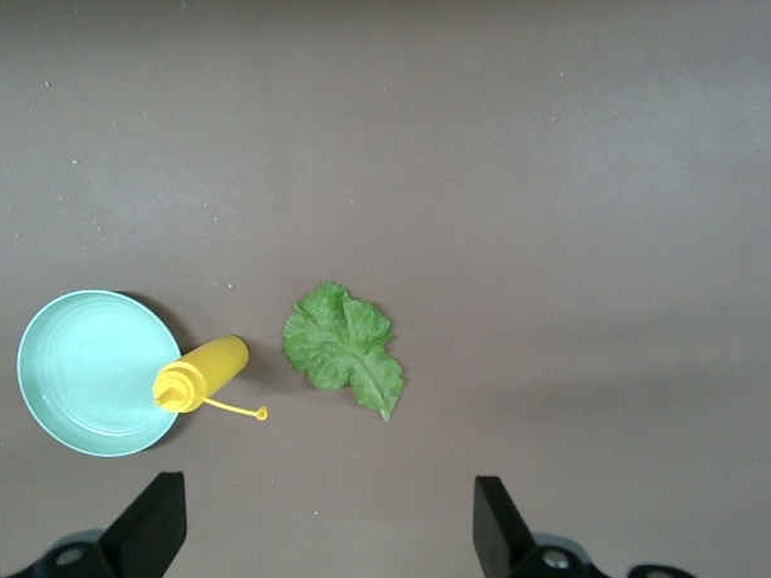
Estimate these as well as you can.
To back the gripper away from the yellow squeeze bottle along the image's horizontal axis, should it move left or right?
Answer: right
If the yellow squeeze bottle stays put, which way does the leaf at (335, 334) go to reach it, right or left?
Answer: left
